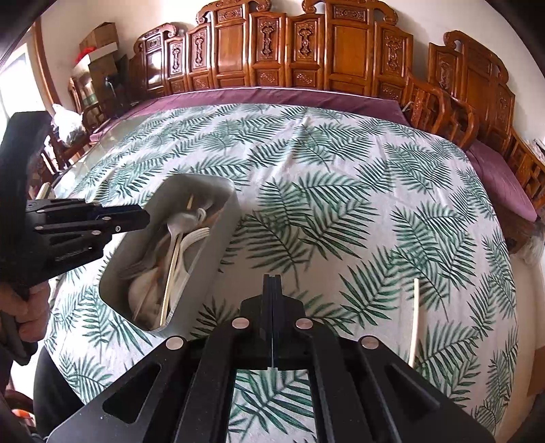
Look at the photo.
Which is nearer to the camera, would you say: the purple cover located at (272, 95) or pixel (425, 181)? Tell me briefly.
Should be pixel (425, 181).

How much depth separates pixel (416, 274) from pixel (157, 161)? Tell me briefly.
By about 19.4cm.

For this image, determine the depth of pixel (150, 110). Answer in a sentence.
The camera is 104.2cm from pixel (150, 110).

